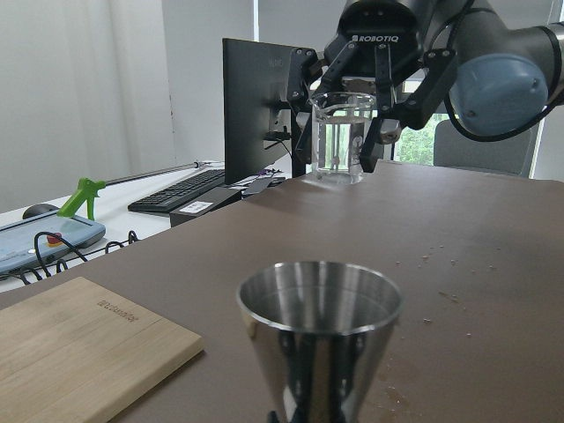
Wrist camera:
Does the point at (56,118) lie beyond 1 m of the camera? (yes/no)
yes
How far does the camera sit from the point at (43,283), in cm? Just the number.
57.8
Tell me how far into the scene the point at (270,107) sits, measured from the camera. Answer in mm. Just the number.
1087
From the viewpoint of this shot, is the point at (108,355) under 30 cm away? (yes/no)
no
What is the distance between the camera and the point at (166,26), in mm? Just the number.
2169
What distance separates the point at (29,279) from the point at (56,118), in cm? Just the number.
204.5
